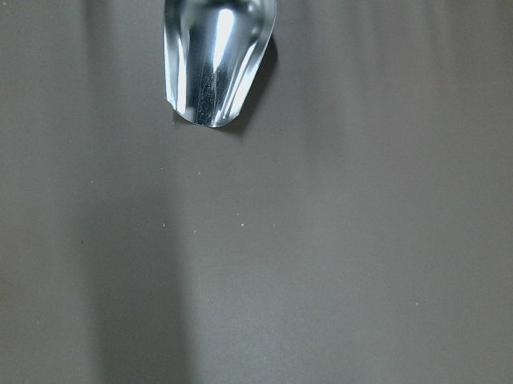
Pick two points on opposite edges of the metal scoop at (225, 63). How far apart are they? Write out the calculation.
Actual span ~ 8.5 cm
Edges: (165, 63), (259, 63)
Span in pixels = 259 - 165 = 94 px
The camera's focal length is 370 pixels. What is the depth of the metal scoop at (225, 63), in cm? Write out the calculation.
Distance = focal length * actual span / span in pixels = 370 * 8.5 / 94 = 33.5 cm
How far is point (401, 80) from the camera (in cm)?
36.2
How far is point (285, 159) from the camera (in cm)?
35.8
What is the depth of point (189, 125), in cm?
35.5
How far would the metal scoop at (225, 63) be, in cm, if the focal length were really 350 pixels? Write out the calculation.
Distance = focal length * actual span / span in pixels = 350 * 8.5 / 94 = 31.6 cm
